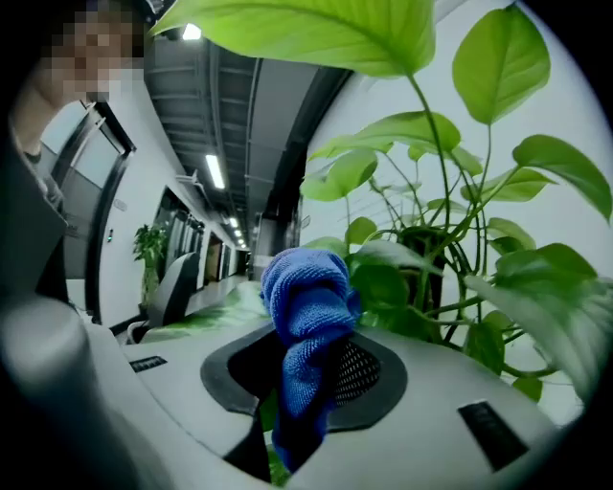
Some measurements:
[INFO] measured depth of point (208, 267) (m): 4.72
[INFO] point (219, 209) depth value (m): 4.78
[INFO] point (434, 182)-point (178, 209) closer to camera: point (434, 182)
